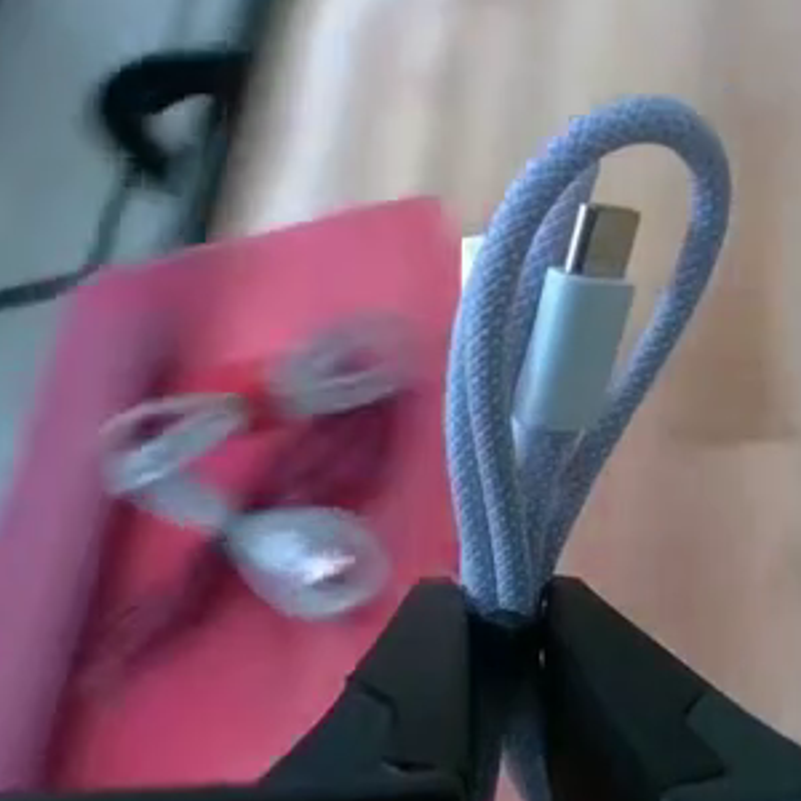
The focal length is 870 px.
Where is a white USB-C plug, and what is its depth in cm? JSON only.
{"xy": [580, 295], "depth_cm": 9.4}
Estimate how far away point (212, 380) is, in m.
0.398
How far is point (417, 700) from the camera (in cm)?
7.3
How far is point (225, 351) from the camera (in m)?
0.392
